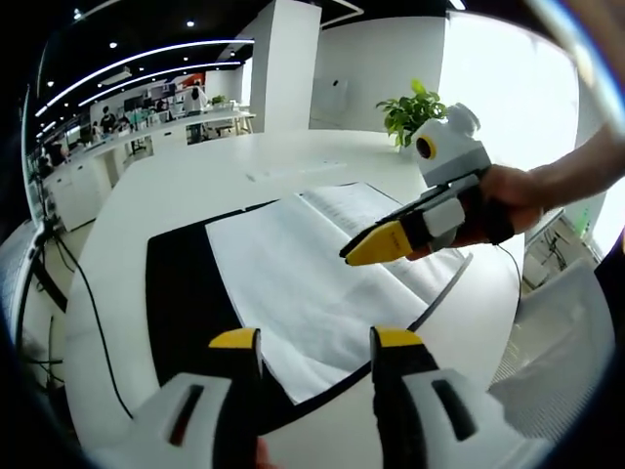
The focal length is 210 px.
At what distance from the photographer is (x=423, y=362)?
0.204 ft

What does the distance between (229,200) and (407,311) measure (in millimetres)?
358

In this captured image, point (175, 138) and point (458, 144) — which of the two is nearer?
point (458, 144)

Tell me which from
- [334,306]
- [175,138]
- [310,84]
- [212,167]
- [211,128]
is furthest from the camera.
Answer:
[211,128]

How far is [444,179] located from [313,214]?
21.7cm

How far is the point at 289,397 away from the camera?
0.133 meters

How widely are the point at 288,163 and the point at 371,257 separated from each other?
48.4 centimetres

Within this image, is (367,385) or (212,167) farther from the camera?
(212,167)

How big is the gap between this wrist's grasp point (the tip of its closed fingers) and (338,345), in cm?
7.9

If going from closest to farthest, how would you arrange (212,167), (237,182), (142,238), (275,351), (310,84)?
(275,351) < (142,238) < (237,182) < (212,167) < (310,84)

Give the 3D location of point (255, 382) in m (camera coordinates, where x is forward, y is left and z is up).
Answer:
(0.063, 0.024, -0.058)

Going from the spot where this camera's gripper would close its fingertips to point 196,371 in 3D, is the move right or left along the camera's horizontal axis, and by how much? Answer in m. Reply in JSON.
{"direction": "left", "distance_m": 0.049}

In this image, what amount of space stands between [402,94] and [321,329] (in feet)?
9.514

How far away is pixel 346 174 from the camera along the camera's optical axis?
0.536 m

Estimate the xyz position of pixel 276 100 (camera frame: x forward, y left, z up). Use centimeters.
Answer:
(231.3, 51.6, 181.4)

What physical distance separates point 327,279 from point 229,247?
0.469 feet

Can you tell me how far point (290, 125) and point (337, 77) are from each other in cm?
120.7

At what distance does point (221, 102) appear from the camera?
3.898 m

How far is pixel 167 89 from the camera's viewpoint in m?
2.779

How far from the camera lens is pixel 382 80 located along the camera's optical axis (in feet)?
7.059

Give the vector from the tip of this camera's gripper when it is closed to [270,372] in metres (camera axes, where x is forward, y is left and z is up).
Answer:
(0.034, 0.043, -0.064)

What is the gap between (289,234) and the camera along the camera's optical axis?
0.990 ft

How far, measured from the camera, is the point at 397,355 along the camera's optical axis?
0.238ft

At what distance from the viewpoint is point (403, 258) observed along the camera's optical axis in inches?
10.72

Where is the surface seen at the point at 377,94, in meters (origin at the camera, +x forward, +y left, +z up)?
(2.298, -0.872, 1.967)

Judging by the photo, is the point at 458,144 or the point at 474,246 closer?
the point at 458,144

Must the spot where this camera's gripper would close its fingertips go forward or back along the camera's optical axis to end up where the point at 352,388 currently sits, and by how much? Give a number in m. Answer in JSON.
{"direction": "forward", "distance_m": 0.028}
